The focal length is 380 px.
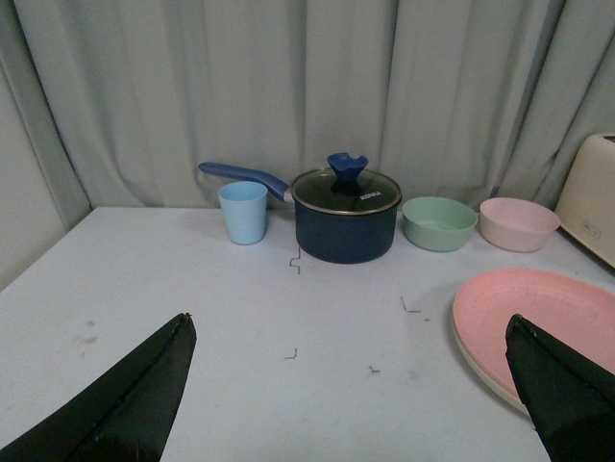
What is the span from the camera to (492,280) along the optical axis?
0.49 m

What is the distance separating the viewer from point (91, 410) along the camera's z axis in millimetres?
66

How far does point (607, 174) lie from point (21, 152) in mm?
865

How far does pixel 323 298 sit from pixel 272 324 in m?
0.08

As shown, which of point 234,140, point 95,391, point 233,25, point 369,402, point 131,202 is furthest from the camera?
point 131,202

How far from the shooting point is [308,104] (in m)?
0.59

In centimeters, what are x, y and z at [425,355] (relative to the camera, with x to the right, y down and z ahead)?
(13.1, 13.2, 42.5)

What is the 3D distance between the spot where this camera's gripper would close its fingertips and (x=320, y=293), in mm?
424

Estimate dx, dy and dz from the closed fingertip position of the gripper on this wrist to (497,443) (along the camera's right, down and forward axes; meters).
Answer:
(0.161, 0.162, 0.237)

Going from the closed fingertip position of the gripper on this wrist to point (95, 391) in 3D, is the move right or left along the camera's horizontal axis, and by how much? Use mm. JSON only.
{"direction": "left", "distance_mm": 48}

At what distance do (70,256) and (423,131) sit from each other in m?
0.59

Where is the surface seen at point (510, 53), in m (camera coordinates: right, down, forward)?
(0.294, -0.264, 0.549)

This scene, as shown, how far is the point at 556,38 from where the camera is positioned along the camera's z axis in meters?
0.54

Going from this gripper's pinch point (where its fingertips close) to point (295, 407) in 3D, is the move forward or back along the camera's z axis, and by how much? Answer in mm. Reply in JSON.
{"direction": "forward", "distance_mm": 270}

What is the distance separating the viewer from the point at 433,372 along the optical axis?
1.327 ft

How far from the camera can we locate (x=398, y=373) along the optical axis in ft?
1.33

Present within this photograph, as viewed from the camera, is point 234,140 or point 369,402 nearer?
point 369,402

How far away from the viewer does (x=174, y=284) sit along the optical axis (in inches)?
21.27

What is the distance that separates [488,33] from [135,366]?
0.63 m

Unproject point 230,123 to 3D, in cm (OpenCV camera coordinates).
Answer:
(-12.2, -17.9, 60.9)

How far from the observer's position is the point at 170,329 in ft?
0.29

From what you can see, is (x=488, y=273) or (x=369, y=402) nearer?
(x=369, y=402)

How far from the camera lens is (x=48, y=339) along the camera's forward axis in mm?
450

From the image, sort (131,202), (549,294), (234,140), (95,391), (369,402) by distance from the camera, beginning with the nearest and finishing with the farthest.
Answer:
1. (95,391)
2. (369,402)
3. (549,294)
4. (234,140)
5. (131,202)

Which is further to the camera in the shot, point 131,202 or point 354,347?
point 131,202

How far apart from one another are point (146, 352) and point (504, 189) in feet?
2.35

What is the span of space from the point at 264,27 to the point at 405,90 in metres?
0.22
